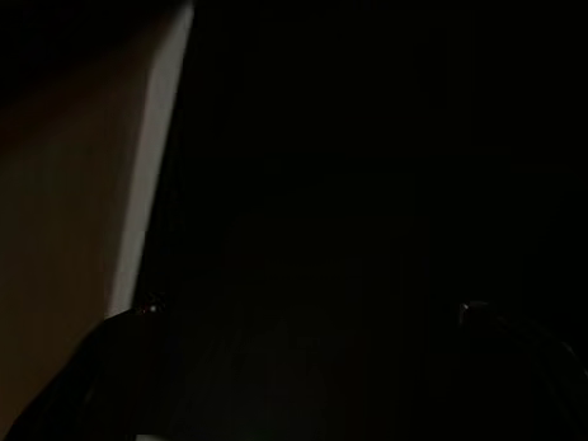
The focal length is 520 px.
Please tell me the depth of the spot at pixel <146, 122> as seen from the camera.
Around 544 mm.
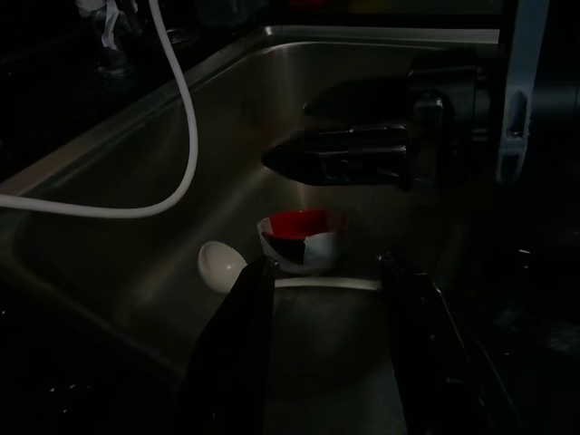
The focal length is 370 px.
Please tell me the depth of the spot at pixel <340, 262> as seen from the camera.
Around 465 mm.
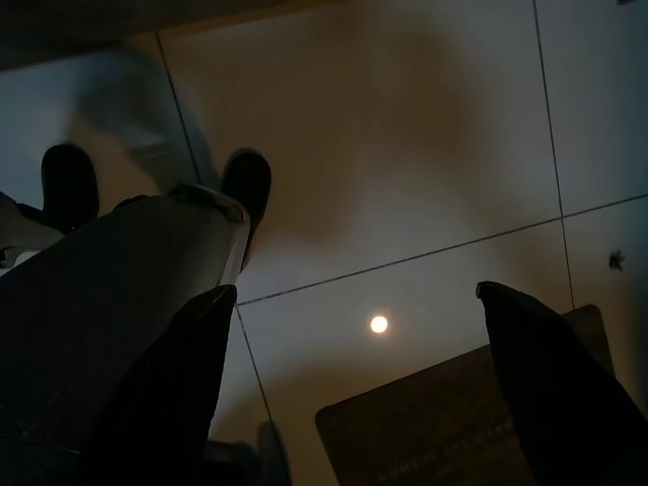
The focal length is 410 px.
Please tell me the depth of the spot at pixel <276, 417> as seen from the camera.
Around 681 mm.
